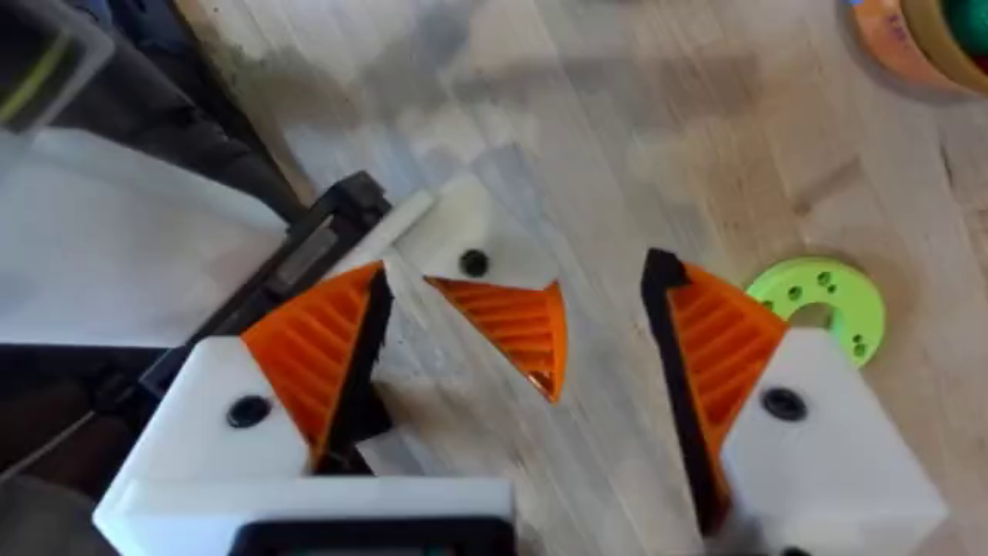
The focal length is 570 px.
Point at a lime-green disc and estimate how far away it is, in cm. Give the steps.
Position in the image: (820, 297)
Endpoints: (774, 264), (883, 334)
Size in pixels = sqrt((883 - 774)^2 + (334 - 264)^2) = 130 px
True size: about 8.2 cm
Distance = focal length * true size / size in pixels = 570 * 8.2 / 130 = 36.0 cm
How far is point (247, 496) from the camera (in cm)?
10.3
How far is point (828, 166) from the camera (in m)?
0.36
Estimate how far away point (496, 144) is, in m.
0.37
